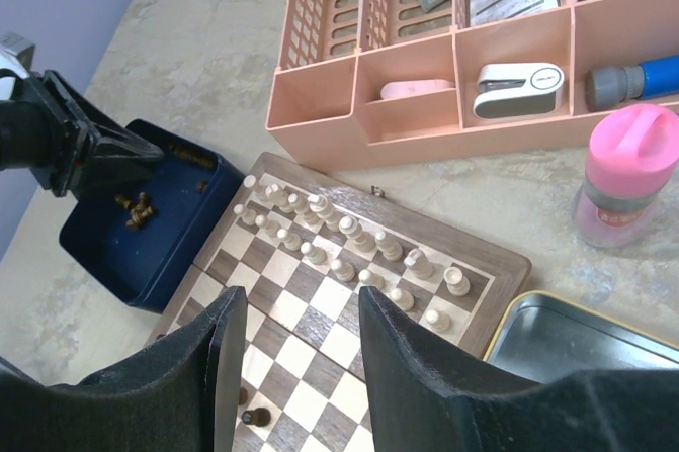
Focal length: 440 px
Q1. need width of the pink bottle
A1. approximately 3.9 cm

Q2. I need the actual distance from the blue tray at [136, 260] to the pink bottle at [640, 136], not the on-screen one.
A2. approximately 50.1 cm

Q3. What's the depth to the pink bottle?
A3. approximately 21.9 cm

